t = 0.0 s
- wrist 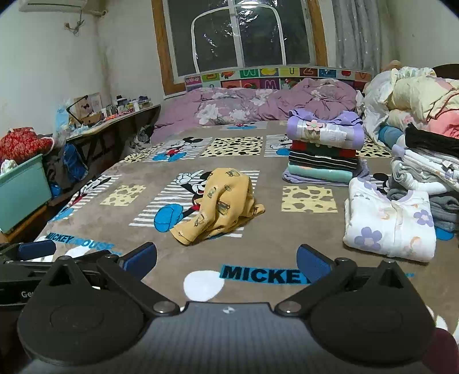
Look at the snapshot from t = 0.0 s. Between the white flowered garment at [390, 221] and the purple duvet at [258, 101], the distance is one thousand three hundred seventy-four millimetres.
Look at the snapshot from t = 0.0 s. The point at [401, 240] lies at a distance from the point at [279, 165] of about four hundred ninety-three millimetres.
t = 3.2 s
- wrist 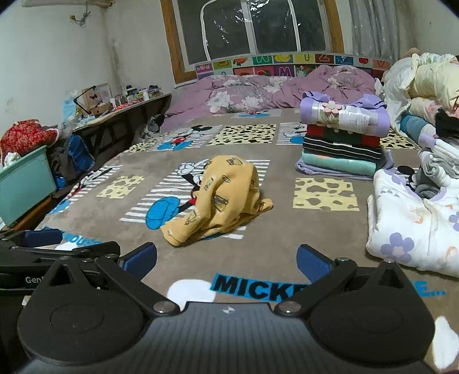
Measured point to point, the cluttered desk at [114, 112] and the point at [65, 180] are five hundred fifty-eight millimetres apart.
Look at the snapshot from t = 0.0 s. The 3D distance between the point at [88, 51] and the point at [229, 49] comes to one thousand four hundred seventy-eight millimetres.
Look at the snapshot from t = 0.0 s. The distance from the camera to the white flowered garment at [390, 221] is three hundred two millimetres.
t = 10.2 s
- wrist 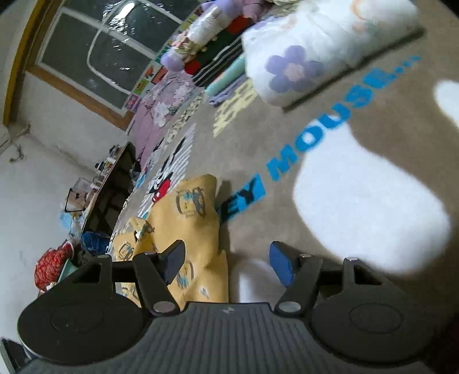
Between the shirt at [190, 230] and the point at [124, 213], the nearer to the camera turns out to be the shirt at [190, 230].
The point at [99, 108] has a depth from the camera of one thousand six hundred seventy-eight millimetres.
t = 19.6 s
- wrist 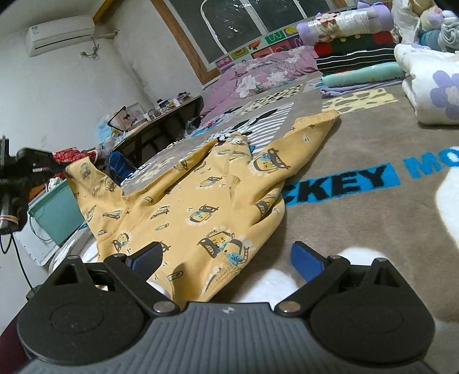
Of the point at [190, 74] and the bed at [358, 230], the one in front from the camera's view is the bed at [358, 230].
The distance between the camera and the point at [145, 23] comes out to one thousand five hundred ninety millimetres.
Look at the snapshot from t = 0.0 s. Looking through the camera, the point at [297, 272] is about three hundred thirty-seven millimetres away.
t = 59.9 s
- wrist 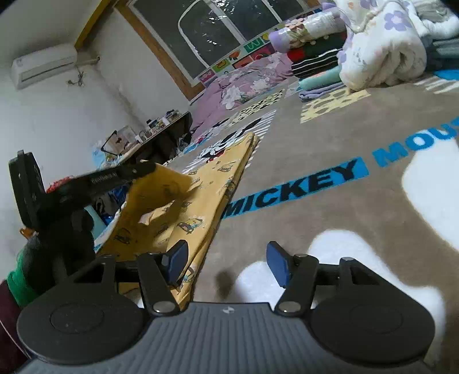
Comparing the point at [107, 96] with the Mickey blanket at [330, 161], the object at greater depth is the point at [107, 96].
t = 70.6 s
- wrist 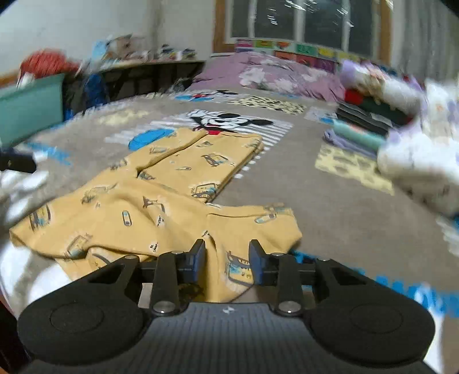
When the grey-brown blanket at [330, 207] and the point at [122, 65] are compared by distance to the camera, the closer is the grey-brown blanket at [330, 207].
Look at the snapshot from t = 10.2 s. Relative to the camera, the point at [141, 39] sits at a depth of one thousand three hundred seven millimetres.
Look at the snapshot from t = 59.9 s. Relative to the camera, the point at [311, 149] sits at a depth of two hundred forty-five millimetres.
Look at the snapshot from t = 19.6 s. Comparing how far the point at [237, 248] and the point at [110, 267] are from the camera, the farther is the point at [237, 248].
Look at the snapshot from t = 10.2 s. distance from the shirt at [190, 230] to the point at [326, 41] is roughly two hundred millimetres
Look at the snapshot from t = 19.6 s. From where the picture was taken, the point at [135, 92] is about two thousand twenty millimetres away.
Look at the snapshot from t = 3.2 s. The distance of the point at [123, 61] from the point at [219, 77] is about one thousand one hundred sixty-six millimetres.
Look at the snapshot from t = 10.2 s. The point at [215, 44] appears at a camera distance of three hundred seventy-one millimetres.
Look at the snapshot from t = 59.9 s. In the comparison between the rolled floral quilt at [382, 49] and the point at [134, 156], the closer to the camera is the rolled floral quilt at [382, 49].
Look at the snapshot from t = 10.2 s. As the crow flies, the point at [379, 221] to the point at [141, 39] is one thousand nine hundred twenty-nine millimetres.
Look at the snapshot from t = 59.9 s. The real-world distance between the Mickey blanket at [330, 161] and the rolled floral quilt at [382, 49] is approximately two hundred twenty millimetres.
